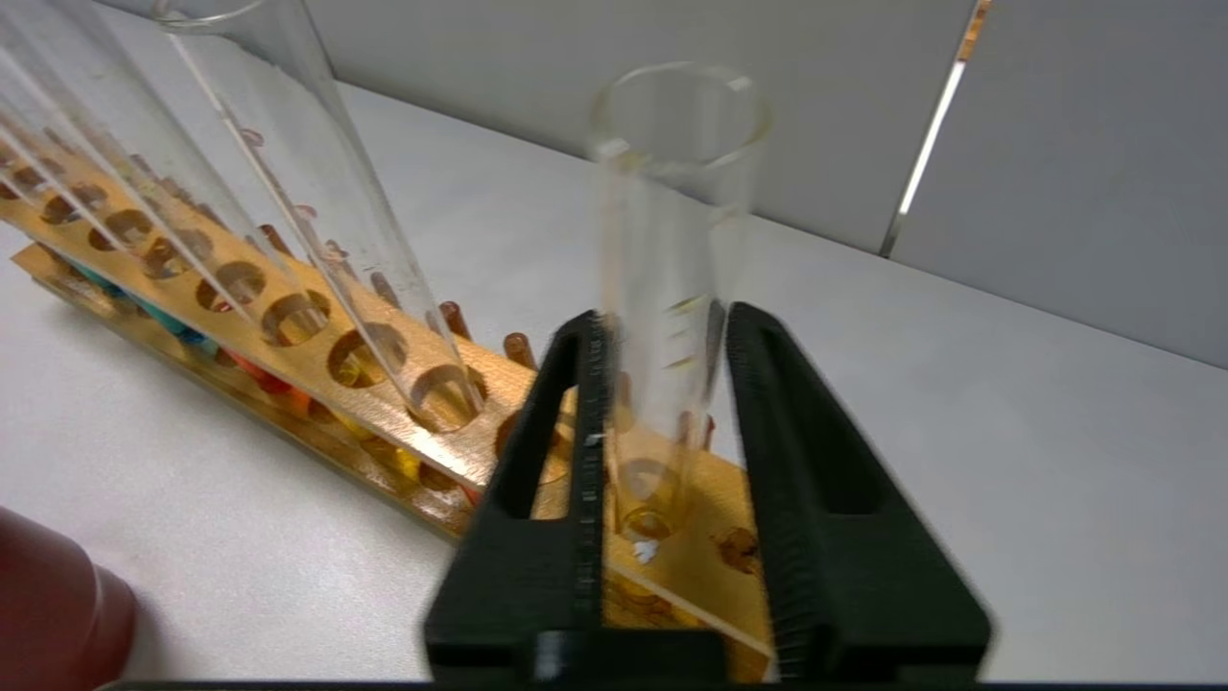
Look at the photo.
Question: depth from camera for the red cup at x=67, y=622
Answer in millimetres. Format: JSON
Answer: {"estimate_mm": 186}

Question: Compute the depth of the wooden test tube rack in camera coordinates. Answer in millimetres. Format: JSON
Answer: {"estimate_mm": 136}

